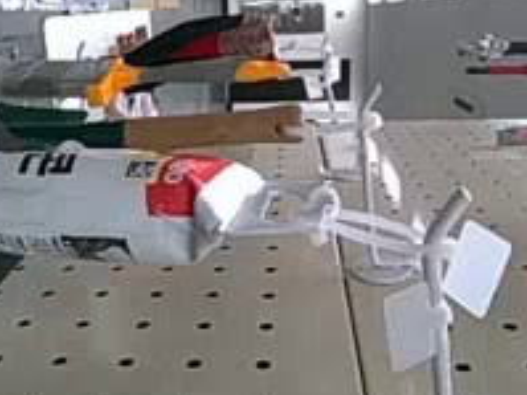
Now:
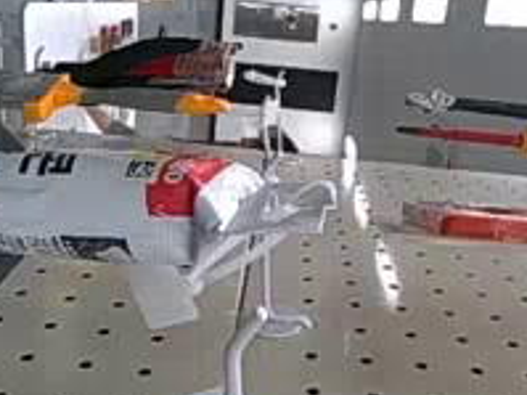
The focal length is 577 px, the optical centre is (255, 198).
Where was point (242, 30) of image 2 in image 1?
hidden
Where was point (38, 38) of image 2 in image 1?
[59, 51]
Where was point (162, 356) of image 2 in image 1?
[279, 310]
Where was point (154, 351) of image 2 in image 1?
[269, 307]
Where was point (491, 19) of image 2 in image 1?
out of view
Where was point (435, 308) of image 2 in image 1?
out of view
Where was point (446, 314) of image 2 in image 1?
out of view
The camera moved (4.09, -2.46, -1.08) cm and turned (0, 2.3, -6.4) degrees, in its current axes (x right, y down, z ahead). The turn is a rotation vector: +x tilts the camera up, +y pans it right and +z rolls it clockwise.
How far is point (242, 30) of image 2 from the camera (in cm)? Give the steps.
Match in image 1: hidden, so can't triangulate
Estimated depth: about 855.8 cm
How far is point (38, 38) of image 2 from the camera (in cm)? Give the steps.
Match in image 1: (59, 51)
Lens distortion: small
Corrected for the turn = (59, 51) rotated by (0, -2.3, 6.4) degrees = (51, 26)
Shift in x = 51 - 38 = 13 px
Pixels from centre = 51 - 255 = -204 px
Depth = (focal length * move right - pixels from centre * move ahead) / shift = (577 * 4.09 - (-204) * (-1.08)) / 13 = (2359.93 - 220.32) / 13 = 2139.61 / 13 = 164.6 cm
